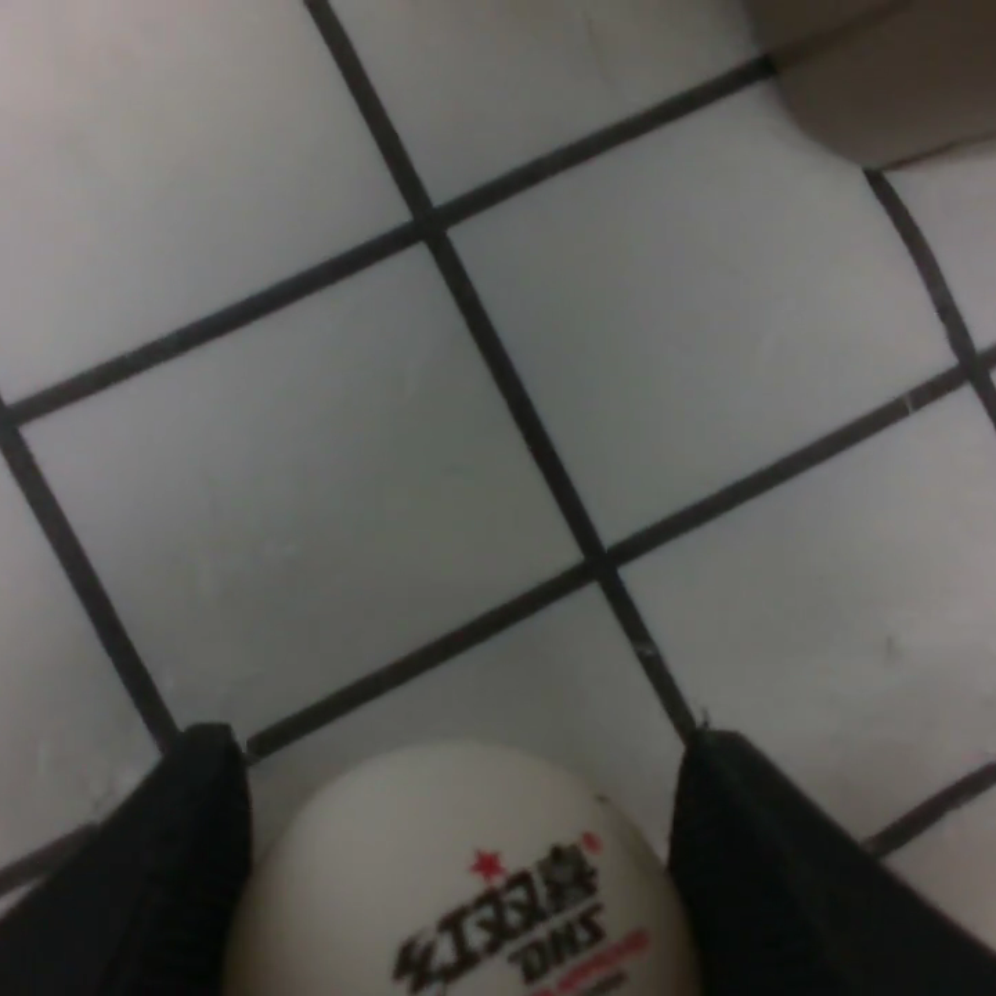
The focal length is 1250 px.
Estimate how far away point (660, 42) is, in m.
0.14
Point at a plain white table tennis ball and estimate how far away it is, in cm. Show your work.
Pixel: (458, 880)
Edge pixels: (256, 869), (663, 869)
Size in pixels = 663 - 256 = 407 px
Real size: about 3.3 cm
Distance = focal length * real size / size in pixels = 1250 * 3.3 / 407 = 10.1 cm
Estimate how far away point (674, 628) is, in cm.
13.2
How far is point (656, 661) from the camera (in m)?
0.13
